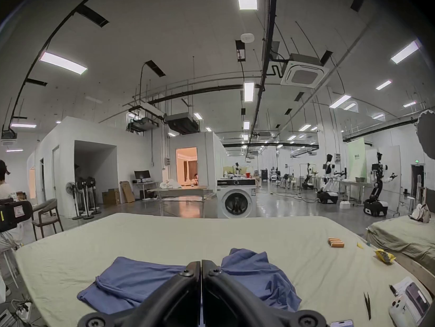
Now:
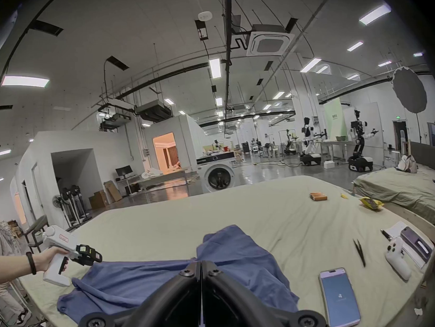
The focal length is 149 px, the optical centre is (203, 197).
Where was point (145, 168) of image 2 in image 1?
[164, 177]
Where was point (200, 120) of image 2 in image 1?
[224, 139]
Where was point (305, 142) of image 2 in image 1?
[325, 179]
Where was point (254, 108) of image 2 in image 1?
[278, 136]
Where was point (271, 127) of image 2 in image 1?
[293, 158]
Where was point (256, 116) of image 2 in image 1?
[280, 145]
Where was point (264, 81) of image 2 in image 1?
[293, 111]
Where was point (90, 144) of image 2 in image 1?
[115, 141]
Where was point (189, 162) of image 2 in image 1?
[207, 180]
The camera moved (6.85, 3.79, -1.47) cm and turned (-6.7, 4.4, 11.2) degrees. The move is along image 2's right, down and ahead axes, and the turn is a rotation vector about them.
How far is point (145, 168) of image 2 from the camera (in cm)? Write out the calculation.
In image 1: (164, 177)
Lens distortion: small
With the camera's turn undone = (164, 177) rotated by (6.7, -4.4, -11.2) degrees = (146, 168)
Shift in x = 146 - 145 = 1 px, too small to triangulate
Depth by eye: about 681.3 cm
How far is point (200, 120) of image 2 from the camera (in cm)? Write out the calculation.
In image 1: (224, 139)
Lens distortion: too large to triangulate
Depth by eye: about 844.1 cm
